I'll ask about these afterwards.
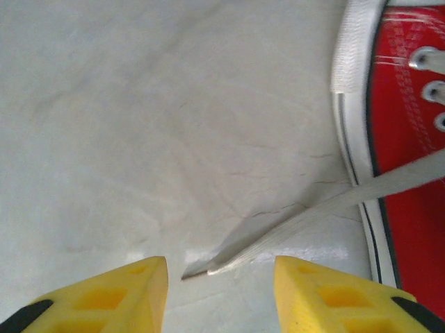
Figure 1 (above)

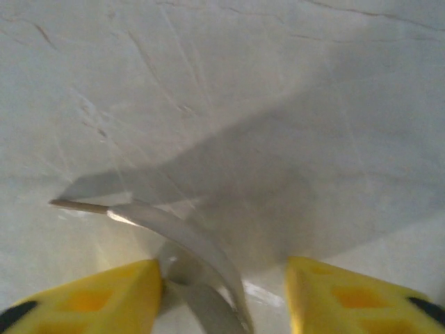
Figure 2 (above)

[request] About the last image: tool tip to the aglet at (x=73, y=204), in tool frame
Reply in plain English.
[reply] Expressed in the hand's own frame, the displacement to the aglet at (x=73, y=204) is 0.05 m to the left, 0.03 m up and 0.00 m forward.
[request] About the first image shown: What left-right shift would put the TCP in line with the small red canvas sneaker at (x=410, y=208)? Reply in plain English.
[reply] The lateral offset of the small red canvas sneaker at (x=410, y=208) from the gripper fingertips is 0.10 m to the right.
